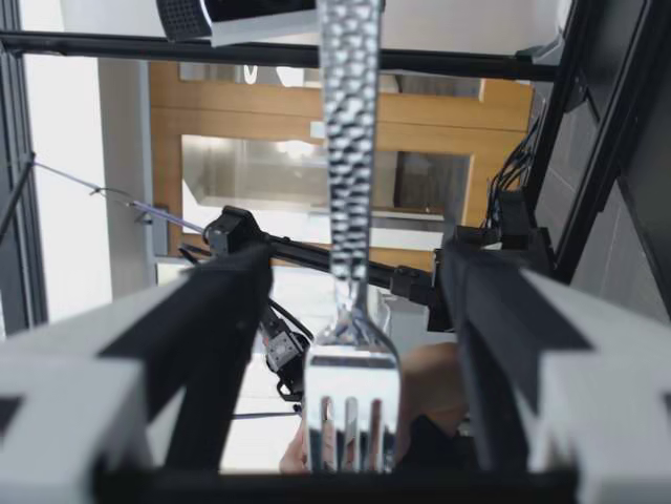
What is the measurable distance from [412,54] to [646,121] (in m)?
0.296

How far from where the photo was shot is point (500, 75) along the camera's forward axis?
749 mm

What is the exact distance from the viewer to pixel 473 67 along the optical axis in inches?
29.37

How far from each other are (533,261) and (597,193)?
0.119 metres

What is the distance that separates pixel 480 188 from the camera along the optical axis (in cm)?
387.6

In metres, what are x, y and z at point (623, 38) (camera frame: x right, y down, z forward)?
(0.256, -0.197, 0.588)

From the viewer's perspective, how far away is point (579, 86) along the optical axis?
701 mm

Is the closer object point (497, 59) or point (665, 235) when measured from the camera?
point (665, 235)

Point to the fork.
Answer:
(346, 156)

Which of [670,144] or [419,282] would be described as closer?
[670,144]

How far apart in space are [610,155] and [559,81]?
6.97 inches

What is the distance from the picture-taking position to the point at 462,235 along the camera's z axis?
78.9 centimetres

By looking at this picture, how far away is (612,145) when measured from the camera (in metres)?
0.570

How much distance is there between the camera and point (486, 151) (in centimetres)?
379.5

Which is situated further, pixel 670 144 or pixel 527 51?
pixel 527 51

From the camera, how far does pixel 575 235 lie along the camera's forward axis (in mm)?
644

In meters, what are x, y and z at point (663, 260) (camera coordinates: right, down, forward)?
(0.239, 0.000, 0.481)

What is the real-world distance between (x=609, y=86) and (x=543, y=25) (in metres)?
0.178
